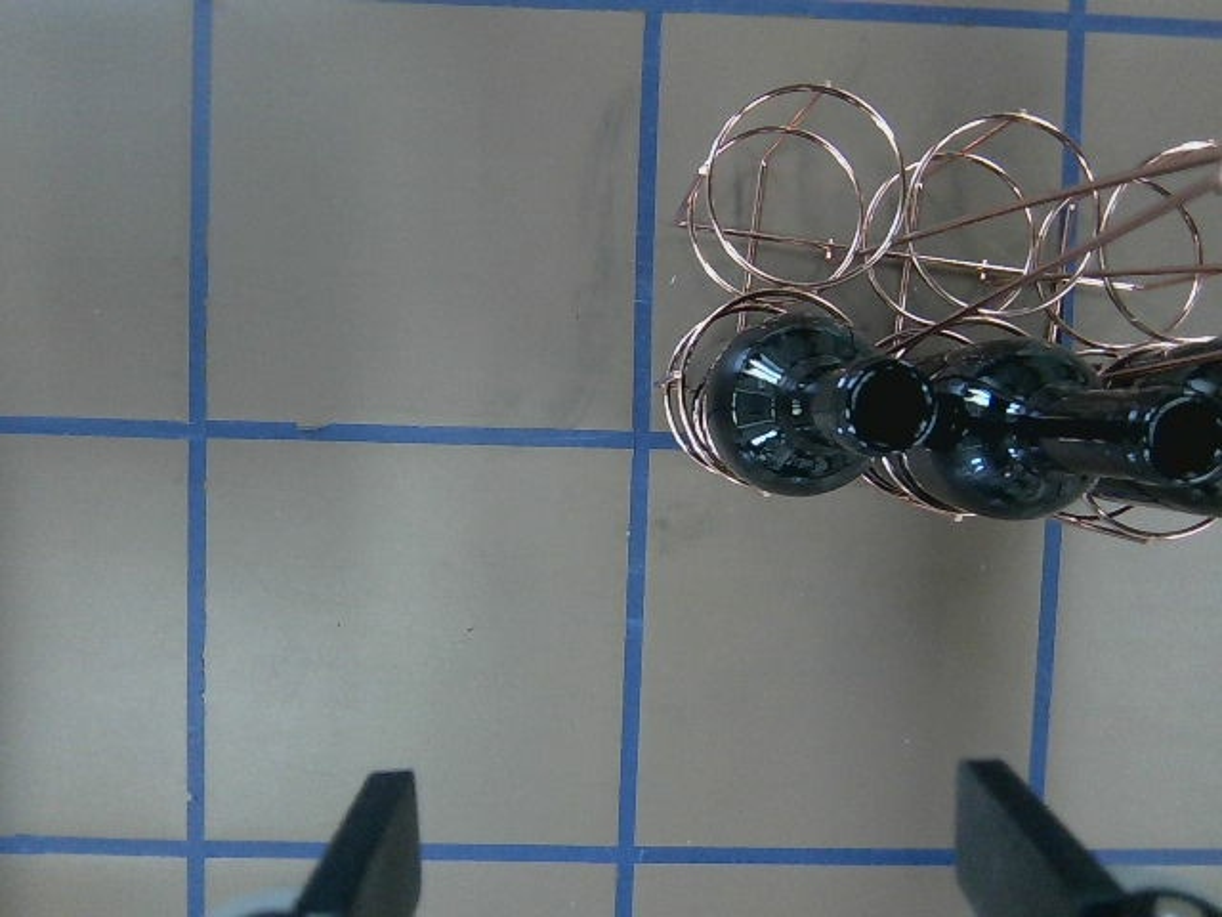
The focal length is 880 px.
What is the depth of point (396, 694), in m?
0.50
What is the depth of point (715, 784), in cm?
50.5
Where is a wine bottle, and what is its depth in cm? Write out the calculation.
Pixel: (778, 371)
Edges: (767, 322), (855, 476)
Span in pixels = √((855 − 767)² + (476 − 322)²) = 177 px
Physical span ≈ 7.0 cm
Depth = focal length × physical span ÷ span in pixels = 880 × 7.0 ÷ 177 = 34.8 cm
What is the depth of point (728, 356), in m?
0.35
